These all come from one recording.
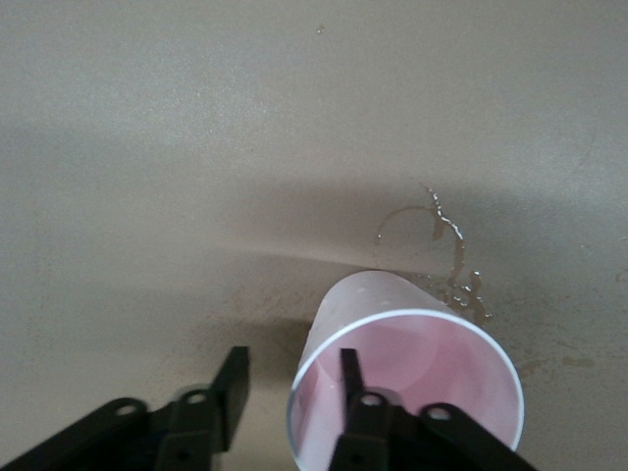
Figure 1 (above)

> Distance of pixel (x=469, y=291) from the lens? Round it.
about 20 centimetres
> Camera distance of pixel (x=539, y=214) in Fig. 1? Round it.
about 19 centimetres
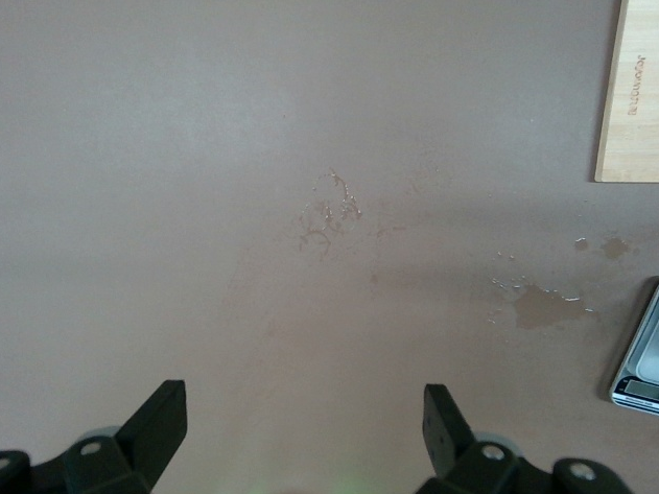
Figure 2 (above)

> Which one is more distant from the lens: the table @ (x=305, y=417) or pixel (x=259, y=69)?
the table @ (x=305, y=417)
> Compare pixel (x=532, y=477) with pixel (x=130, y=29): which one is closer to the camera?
pixel (x=532, y=477)
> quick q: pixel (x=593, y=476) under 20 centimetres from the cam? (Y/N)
Y
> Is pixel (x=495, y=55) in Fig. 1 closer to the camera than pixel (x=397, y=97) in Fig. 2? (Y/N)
Y
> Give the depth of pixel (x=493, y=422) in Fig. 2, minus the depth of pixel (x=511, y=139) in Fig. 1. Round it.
44 centimetres
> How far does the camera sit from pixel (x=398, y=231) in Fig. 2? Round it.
about 57 centimetres
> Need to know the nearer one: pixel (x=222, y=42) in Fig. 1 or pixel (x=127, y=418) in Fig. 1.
pixel (x=127, y=418) in Fig. 1
